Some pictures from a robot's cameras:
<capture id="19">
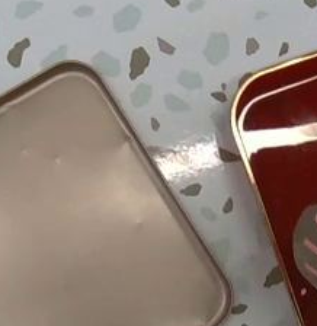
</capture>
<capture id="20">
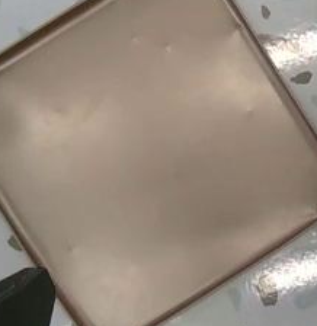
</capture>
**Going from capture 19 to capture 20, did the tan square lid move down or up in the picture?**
up

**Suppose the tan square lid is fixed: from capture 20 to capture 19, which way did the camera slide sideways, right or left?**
right

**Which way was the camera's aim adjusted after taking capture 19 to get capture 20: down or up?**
down

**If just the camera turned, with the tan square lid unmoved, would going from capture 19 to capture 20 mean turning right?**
no

